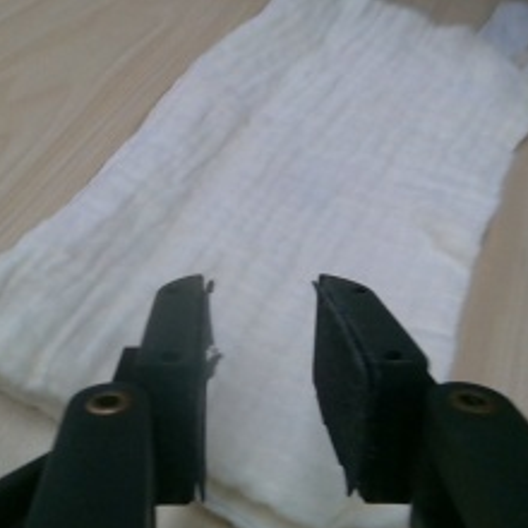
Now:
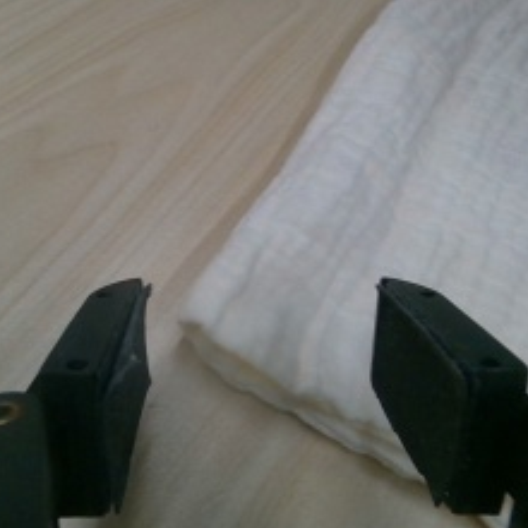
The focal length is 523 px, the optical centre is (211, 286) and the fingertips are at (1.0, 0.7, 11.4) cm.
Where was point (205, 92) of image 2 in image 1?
[81, 92]
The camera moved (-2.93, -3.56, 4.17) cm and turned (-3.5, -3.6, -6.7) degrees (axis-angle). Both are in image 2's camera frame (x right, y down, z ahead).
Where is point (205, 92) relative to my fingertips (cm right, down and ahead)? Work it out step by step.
Same point in image 1: (81, 92)
Lens distortion: small
Without the rotation = (81, 92) rotated by (3.5, 3.6, 6.7) degrees = (138, 45)
Shift in x = 138 − 205 = -67 px
Pixels from centre = 138 − 211 = -73 px
Depth = (focal length × move right − pixels from centre × move ahead) / shift = (523 × (-2.93) − (-73) × 4.17) / (-67) = (-1532.39 − (-304.41)) / (-67) = -1227.98 / (-67) = 18.3 cm
Right of the camera = (x − centre x) × depth / focal length = (205 − 211) × 18.3 / 523 = -0.2 cm
Down from the camera = (y − centre y) × depth / focal length = (92 − 286) × 18.3 / 523 = -6.8 cm
From the fingertips = (right, down, depth) − fingertips = (-0.2, -6.8, 18.3) − (1.0, 0.7, 11.4) = (-1.2, -7.5, 6.9) cm
Between the fingers? no
